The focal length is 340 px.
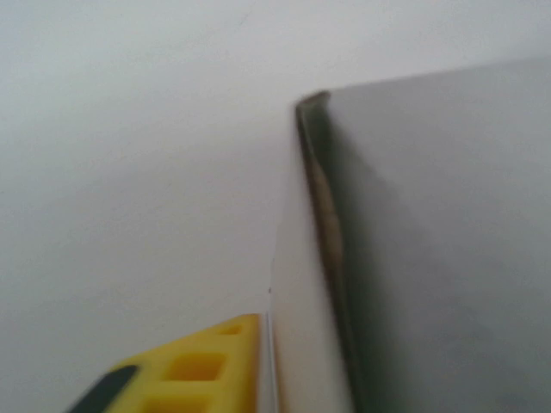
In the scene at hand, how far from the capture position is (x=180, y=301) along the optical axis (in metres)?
0.12

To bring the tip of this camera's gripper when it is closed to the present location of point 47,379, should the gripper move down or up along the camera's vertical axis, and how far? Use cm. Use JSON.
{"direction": "down", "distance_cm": 2.2}

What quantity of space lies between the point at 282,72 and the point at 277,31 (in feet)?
0.10

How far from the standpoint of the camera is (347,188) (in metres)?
0.14

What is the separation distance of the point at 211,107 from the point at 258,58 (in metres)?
0.04

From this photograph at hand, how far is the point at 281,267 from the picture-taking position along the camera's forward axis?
12.9 cm

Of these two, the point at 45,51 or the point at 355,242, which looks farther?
the point at 45,51

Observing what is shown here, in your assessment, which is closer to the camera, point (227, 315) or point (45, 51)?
point (227, 315)

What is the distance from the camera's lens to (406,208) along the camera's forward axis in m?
0.13

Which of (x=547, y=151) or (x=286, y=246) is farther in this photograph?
(x=547, y=151)

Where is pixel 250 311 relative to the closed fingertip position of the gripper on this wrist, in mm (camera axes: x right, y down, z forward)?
(-10, 3, 29)

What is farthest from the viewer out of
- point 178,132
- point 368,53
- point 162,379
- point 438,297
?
point 368,53

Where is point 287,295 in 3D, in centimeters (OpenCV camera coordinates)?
(0.5, 3.3, 12.4)

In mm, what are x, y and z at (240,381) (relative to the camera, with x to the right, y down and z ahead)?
(-6, 34, 64)

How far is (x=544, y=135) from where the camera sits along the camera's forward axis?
16.7cm

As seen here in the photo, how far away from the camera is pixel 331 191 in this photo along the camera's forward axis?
13.9cm

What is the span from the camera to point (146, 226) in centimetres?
13.2

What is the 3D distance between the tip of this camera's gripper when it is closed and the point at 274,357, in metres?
0.03

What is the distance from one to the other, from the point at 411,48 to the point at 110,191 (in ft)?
0.57

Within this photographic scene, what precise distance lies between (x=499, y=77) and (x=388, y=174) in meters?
0.10

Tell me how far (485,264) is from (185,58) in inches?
6.60

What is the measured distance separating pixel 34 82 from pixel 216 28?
93 mm

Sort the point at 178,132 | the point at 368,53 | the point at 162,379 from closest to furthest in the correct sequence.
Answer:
the point at 162,379, the point at 178,132, the point at 368,53

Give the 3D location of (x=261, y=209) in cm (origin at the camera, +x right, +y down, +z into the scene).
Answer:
(-0.5, 0.1, 14.0)

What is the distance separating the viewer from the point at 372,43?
187mm

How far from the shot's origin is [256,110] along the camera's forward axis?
0.16 metres

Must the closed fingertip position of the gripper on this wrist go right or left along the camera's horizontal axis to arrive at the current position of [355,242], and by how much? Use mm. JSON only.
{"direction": "right", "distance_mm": 29}
